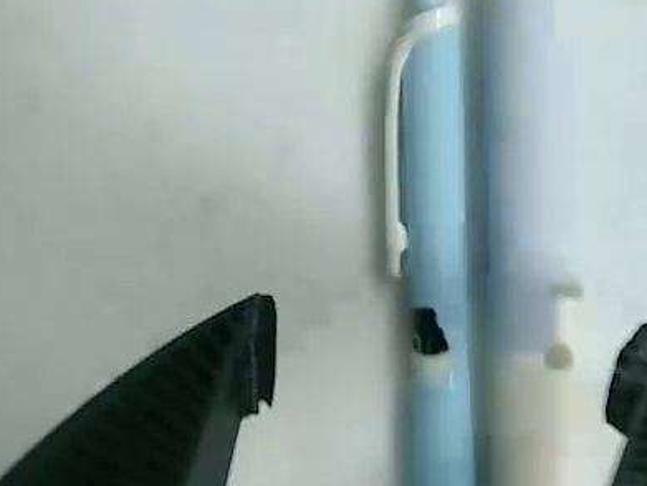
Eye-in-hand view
1. What is the distance between the point at 325,86 and the point at 421,167, measured point to point? Answer in millimeters. Digits only.
26
2. How far is the point at 224,262 from the point at 315,109? Answer in millimeters. Digits only.
37
3. Compute the depth of the point at 71,290 in camera coordinates. Answer in millimeters. Digits only.
160
4. does the camera sit more than 70 mm from the point at 325,86
Answer yes or no.
yes
5. What is the distance between the point at 474,228 and the point at 636,68, measured point to point? Answer in millimeters. Digits only.
45
6. From the viewpoint of this shot, is the point at 224,262 under 70 mm away? Answer yes or no.
no
7. How far into the scene is the point at 474,228, counting from the camera? Answer in millimeters. Digits only.
153
